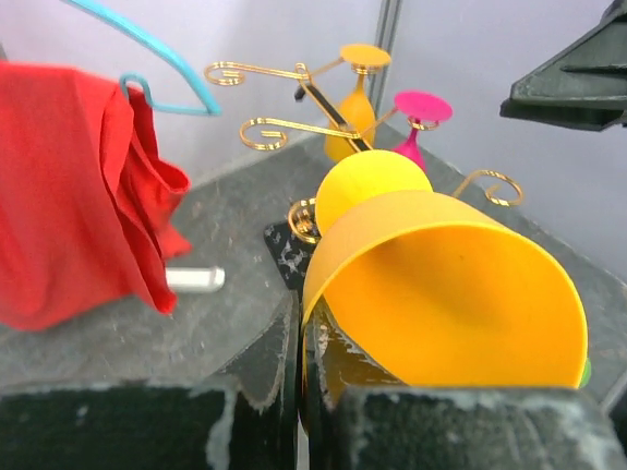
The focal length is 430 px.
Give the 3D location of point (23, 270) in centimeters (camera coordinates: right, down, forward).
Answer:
(-32.3, 4.0, 46.6)

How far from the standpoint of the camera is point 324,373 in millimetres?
78

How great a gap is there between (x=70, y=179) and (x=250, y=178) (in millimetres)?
451

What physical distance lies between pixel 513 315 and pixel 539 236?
0.723 meters

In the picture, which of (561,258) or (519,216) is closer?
(561,258)

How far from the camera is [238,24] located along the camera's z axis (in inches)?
26.34

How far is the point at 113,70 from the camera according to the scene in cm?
58.0

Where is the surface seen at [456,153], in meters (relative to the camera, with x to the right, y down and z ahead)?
(0.314, -0.180, 0.939)

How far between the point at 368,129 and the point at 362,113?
0.025m

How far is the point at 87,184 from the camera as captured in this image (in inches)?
15.16

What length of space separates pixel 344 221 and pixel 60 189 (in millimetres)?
363

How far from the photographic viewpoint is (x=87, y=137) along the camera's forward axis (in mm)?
341

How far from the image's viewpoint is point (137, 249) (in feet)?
1.450

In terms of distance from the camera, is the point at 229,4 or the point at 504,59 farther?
the point at 504,59

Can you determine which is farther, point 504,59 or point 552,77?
point 504,59

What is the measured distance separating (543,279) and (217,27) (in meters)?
0.649

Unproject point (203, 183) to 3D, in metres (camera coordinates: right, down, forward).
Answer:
(-0.210, -0.098, 0.813)

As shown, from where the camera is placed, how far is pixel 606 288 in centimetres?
71.3

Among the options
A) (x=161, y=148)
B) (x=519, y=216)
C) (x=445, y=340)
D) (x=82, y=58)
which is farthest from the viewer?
(x=519, y=216)

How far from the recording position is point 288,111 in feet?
2.863

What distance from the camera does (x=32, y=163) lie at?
36.7cm

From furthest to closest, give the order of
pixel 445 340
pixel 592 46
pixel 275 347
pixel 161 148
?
pixel 161 148, pixel 592 46, pixel 445 340, pixel 275 347

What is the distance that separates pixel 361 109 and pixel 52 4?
0.417m
